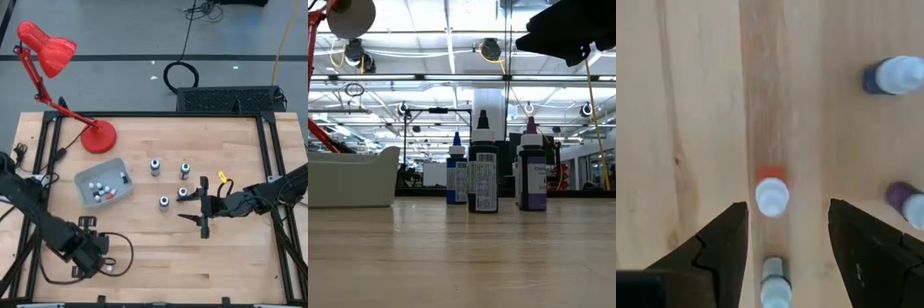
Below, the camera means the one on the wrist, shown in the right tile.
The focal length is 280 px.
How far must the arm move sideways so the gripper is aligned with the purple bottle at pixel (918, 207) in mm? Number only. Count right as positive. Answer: 73
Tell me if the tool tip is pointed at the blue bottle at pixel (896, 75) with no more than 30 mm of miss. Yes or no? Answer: No
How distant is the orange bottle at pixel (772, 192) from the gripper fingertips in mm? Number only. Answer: 39
